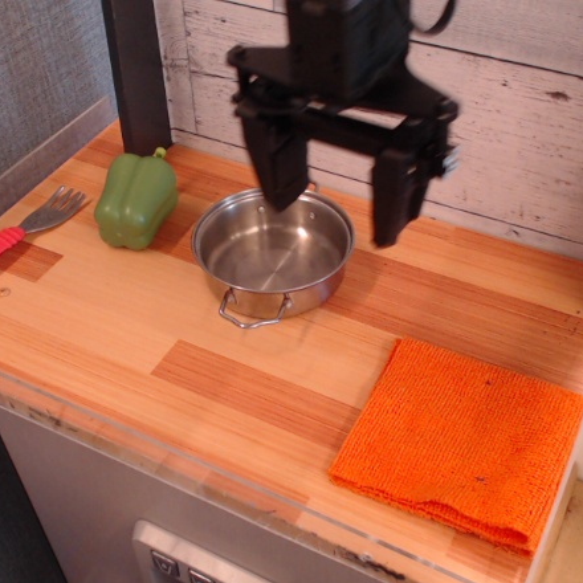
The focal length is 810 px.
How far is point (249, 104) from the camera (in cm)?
33.3
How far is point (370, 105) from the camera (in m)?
0.300
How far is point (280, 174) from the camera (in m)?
0.354
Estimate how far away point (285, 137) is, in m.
0.346
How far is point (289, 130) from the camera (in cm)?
33.9
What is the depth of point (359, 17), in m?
0.281
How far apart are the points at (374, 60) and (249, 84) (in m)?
0.061
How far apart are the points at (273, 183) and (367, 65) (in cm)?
7.5
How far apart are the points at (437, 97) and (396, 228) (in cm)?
5.7
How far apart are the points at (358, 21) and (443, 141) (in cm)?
5.4
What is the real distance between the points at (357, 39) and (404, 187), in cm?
5.9
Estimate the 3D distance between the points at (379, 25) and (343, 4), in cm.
3.0
